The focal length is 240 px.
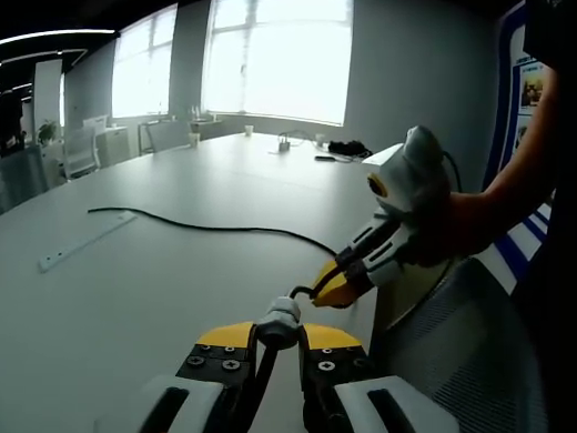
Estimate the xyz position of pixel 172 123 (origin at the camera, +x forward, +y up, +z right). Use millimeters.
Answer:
(1410, 654, -803)

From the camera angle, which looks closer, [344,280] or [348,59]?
[344,280]

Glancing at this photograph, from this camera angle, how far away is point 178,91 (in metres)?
2.839

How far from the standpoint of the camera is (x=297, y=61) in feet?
7.239

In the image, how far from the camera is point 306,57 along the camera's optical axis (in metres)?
2.152

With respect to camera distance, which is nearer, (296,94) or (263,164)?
(263,164)

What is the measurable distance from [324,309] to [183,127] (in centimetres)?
159.6

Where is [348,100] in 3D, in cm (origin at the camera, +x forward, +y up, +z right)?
(214.5, 118.4, 63.0)

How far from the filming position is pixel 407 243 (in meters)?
0.194

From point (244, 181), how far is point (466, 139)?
7.457ft

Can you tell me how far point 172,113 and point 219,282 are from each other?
352.6cm

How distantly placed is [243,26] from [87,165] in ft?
8.713

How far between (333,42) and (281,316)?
2710mm

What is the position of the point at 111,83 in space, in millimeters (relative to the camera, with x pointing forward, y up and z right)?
(3250, 2796, -3624)

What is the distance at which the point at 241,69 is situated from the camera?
8.089ft

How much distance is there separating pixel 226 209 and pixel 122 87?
15.490 feet

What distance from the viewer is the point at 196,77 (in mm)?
2655

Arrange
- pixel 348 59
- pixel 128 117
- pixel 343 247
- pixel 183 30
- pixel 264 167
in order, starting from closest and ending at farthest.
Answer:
pixel 343 247
pixel 264 167
pixel 348 59
pixel 183 30
pixel 128 117

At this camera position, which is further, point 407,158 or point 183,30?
point 183,30

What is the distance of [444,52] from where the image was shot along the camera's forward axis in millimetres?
1518

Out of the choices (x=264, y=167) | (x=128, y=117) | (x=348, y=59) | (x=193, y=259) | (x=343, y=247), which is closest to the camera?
(x=193, y=259)

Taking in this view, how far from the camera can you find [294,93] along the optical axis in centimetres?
238.1

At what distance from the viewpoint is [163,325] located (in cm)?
26.5
